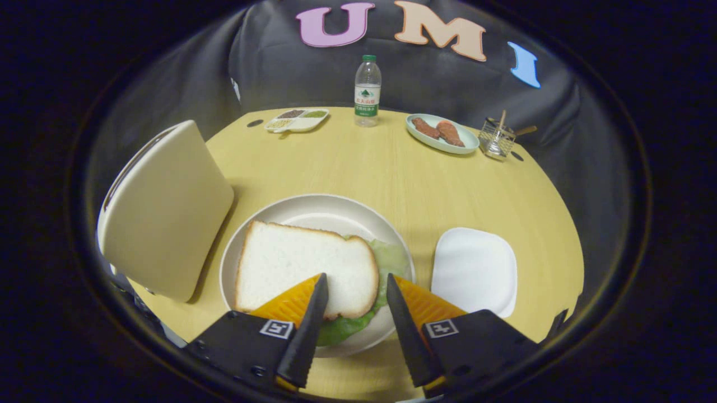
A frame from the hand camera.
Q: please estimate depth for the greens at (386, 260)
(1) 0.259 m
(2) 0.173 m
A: (2) 0.173 m
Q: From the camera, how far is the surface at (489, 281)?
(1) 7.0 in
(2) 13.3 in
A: (1) 7.0 in
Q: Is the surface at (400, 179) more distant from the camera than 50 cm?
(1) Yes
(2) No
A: (2) No
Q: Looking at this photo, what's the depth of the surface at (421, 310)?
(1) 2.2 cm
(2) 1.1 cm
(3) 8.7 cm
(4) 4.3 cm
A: (3) 8.7 cm
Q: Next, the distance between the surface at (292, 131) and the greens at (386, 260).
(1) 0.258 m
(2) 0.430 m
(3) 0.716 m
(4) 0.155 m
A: (2) 0.430 m
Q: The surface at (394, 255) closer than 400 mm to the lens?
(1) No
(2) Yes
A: (2) Yes
